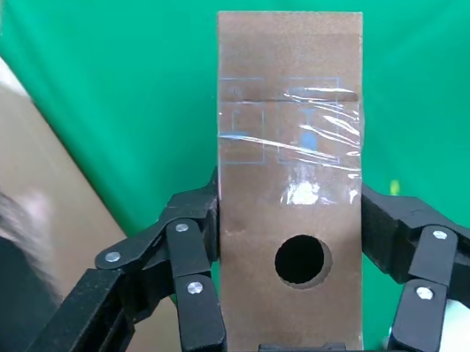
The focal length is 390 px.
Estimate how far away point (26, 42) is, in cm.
39.0
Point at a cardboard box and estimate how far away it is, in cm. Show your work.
Position in the image: (288, 68)
Opposite edges: (219, 181), (360, 181)
Span in pixels = 360 - 219 = 141 px
Actual span: about 5.3 cm
Distance = focal length * actual span / span in pixels = 390 * 5.3 / 141 = 14.7 cm
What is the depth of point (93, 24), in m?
0.400
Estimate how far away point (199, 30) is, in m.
0.416
